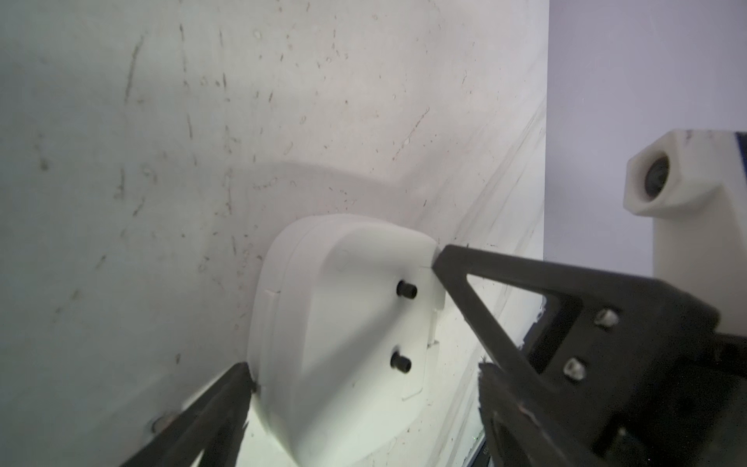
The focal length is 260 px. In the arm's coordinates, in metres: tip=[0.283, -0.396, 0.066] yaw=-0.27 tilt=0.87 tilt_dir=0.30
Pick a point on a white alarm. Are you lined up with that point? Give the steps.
White alarm: at (344, 323)
Where the gripper would land if it went straight down: (351, 368)
Offset right in the picture ≈ -0.004 m
Offset up in the picture ≈ 0.018 m
Picture right, in the arm's axes = (cos(yaw), sin(yaw)) = (cos(-0.27), sin(-0.27)) = (0.964, -0.267)
Picture up, in the arm's axes = (-sin(yaw), cos(yaw)) = (0.267, 0.964)
Move = offset right × picture right + offset up × picture up = -0.004 × (0.964, -0.267) + 0.018 × (0.267, 0.964) = (0.001, 0.018) m
Goal = tip + move = (0.283, -0.396) + (0.001, 0.018) = (0.284, -0.378) m
Length of the move = √(0.001² + 0.018²) = 0.018 m
Lined up (within 0.02 m)? 0.018 < 0.02, so yes
